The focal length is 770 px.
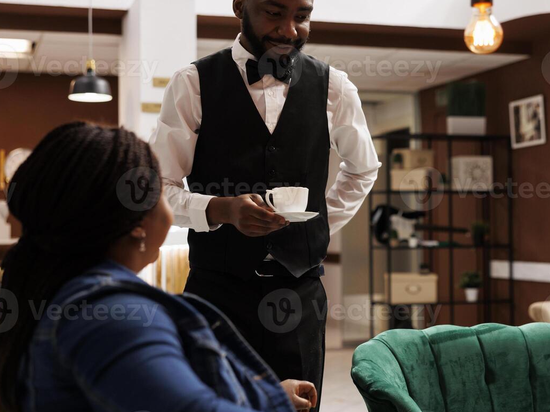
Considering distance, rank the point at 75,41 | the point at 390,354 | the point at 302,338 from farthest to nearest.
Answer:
the point at 75,41 > the point at 390,354 > the point at 302,338

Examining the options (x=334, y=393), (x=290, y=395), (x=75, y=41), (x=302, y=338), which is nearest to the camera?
(x=290, y=395)

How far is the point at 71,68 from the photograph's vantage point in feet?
26.5

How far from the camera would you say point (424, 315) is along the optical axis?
7.80m

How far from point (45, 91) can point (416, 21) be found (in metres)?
4.70

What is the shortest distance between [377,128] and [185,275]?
19.2 feet

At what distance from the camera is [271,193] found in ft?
5.30

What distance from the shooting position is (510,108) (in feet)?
23.1

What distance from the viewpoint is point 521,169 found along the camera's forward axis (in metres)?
6.93

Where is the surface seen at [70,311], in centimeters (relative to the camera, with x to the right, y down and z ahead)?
(-23, 12, 88)

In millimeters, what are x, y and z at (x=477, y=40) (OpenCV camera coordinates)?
(1171, -960, 4403)

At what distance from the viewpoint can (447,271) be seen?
26.3ft

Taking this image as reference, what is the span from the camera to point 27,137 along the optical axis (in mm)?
8907

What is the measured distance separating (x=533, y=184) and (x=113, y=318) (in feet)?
21.0

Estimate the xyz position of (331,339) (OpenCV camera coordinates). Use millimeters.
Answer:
(605, 1444, 8300)

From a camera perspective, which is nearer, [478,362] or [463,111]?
[478,362]

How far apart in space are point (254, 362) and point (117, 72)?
24.6ft

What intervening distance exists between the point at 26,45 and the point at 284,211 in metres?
6.21

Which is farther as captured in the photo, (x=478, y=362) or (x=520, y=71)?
(x=520, y=71)

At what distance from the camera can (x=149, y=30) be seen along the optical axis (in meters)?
5.41

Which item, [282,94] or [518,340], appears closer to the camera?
[282,94]

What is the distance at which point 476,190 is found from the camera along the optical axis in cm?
693

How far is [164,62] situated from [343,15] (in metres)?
1.45
